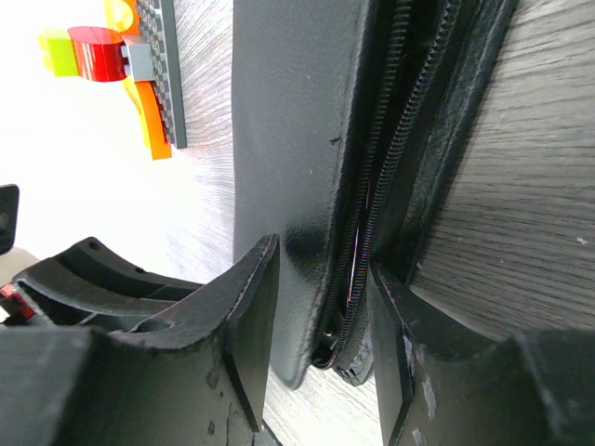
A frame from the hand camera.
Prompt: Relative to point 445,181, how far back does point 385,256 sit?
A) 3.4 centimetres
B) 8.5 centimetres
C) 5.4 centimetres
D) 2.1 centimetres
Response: D

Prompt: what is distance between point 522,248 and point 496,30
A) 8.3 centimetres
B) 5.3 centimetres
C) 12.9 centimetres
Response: B

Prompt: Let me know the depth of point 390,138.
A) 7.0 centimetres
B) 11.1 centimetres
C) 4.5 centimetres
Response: B

